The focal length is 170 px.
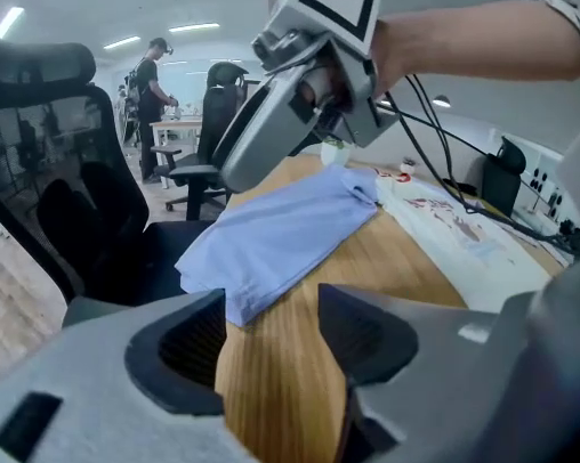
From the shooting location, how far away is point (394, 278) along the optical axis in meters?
0.177

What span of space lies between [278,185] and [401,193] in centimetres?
32.3

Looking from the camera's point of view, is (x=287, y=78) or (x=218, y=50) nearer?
(x=287, y=78)

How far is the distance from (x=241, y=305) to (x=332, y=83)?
6.99 inches

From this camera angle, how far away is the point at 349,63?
0.259ft

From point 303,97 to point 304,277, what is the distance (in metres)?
0.147

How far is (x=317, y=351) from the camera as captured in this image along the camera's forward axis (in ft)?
0.364

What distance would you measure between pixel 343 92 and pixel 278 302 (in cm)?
17.3

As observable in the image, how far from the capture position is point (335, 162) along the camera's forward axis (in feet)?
1.590

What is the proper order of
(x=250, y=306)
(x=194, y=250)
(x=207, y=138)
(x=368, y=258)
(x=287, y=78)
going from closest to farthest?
(x=287, y=78) < (x=250, y=306) < (x=194, y=250) < (x=368, y=258) < (x=207, y=138)

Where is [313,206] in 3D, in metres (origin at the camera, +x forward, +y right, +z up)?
(0.268, 0.037, 0.038)

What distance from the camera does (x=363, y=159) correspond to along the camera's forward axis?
67.8 cm

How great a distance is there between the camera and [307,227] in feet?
0.726

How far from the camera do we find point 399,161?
2.272 ft

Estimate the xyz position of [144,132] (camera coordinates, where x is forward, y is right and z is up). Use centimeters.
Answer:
(125.7, -153.6, 101.4)

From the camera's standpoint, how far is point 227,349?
0.327 ft

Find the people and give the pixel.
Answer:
(150,88)

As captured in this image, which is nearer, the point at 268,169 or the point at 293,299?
the point at 268,169
